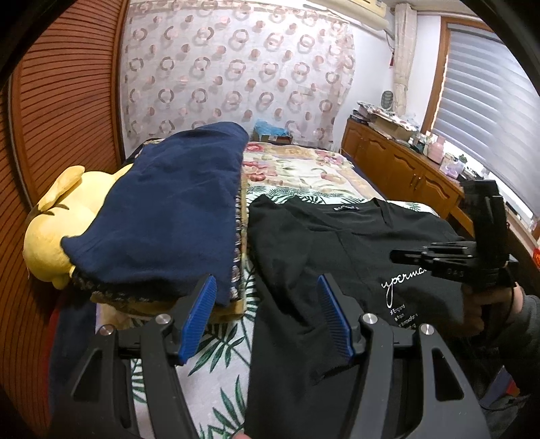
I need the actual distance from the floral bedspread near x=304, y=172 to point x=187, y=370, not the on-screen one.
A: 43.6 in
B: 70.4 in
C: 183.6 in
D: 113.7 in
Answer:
A
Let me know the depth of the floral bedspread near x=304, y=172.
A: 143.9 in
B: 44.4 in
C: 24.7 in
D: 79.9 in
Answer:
B
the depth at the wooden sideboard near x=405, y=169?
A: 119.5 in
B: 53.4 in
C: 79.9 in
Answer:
B
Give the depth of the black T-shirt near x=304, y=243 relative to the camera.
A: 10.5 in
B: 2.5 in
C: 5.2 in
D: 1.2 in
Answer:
A
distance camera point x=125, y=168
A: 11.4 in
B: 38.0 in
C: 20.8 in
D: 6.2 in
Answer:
C
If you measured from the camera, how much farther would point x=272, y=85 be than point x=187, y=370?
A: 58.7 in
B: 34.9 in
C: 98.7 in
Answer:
A
